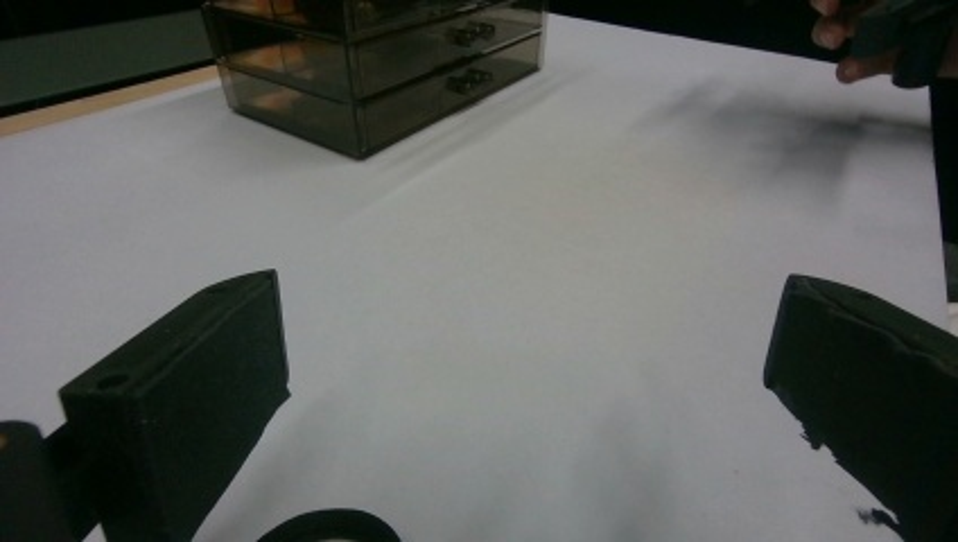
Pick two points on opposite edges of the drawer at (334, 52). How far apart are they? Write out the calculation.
Real span: about 19.3 cm
Endpoints: (217, 56), (494, 47)
Span in the image = sqrt((494 - 217)^2 + (56 - 47)^2) = 277 px
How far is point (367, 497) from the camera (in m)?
0.141
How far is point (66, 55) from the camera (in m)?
1.293
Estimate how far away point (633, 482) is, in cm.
14.7
